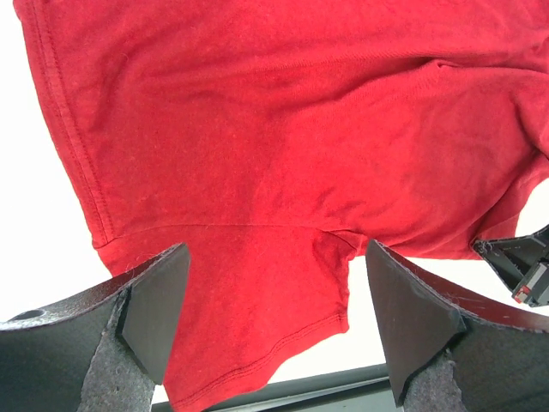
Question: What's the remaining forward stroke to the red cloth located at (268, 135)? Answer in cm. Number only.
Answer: 14.1

